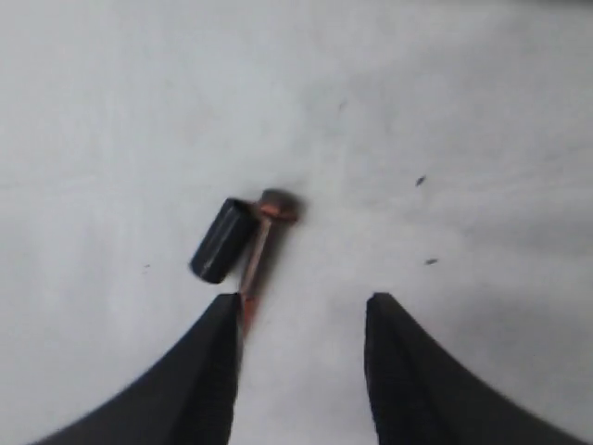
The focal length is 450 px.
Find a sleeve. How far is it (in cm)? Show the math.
Location: (221, 240)
Edges: (203, 280), (248, 203)
Size in pixels = √((248 − 203)² + (280 − 203)²) = 89 px
Actual size ≈ 4.0 cm
Depth = focal length × actual size / size in pixels = 450 × 4.0 / 89 = 20.2 cm
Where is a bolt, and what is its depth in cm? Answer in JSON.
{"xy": [259, 251], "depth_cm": 20.0}
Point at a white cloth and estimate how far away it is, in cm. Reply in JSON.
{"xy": [463, 111], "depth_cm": 17.5}
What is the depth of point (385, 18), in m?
0.179
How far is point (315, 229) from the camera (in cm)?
19.8
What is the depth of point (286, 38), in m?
0.193
